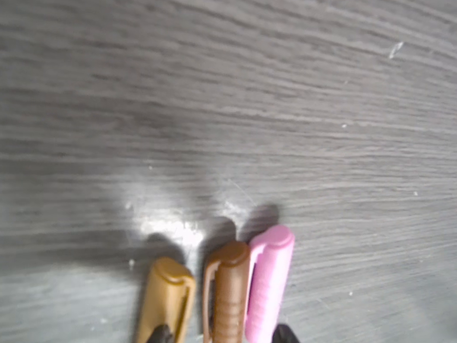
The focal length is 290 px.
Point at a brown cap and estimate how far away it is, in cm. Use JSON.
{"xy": [228, 262], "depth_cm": 10.2}
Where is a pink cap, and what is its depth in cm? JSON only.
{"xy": [271, 246], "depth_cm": 10.7}
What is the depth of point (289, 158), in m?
0.104
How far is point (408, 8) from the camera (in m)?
0.095
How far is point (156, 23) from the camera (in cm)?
6.9
